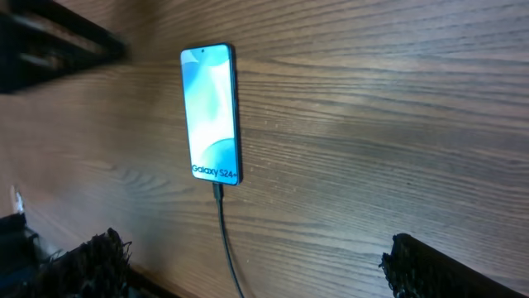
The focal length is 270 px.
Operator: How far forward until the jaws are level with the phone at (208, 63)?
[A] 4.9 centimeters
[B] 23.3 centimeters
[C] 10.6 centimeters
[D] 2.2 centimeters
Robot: B
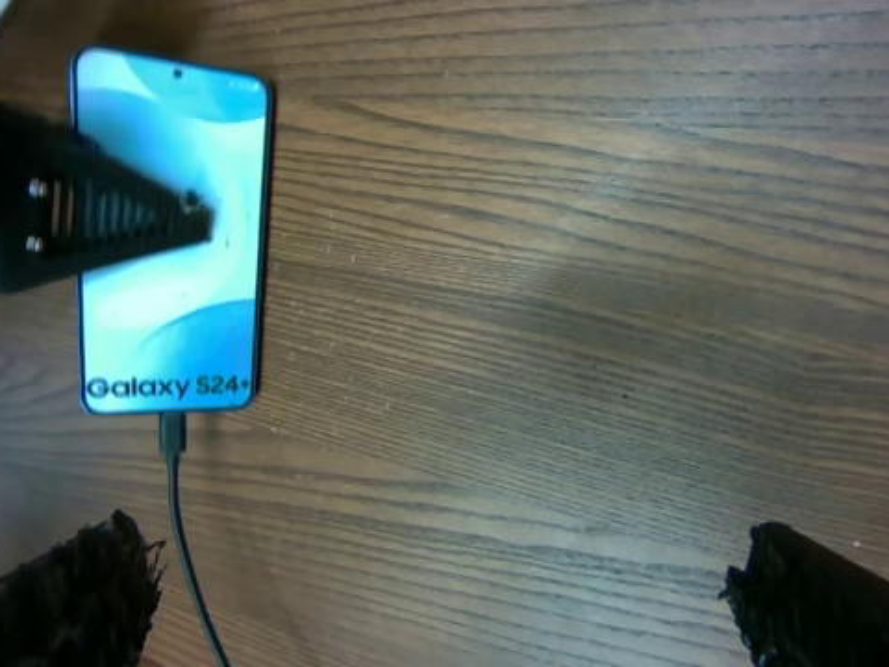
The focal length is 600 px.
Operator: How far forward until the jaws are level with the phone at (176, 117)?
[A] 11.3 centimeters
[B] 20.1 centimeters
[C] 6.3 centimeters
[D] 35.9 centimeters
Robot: B
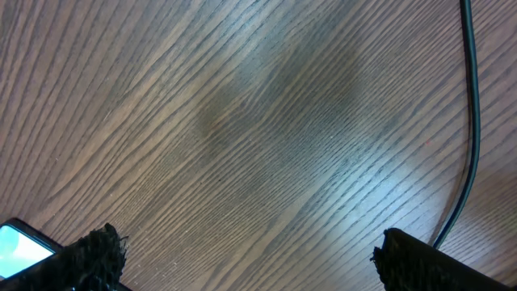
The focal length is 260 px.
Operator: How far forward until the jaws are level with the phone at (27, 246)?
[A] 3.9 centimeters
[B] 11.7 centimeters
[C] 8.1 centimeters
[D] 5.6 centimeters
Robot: B
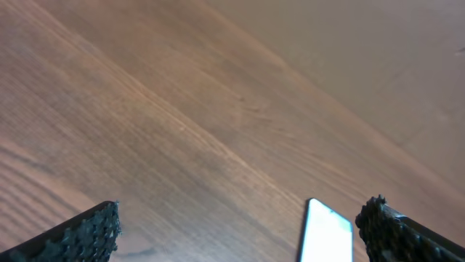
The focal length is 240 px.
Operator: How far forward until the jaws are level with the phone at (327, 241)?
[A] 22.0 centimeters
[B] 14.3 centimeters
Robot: B
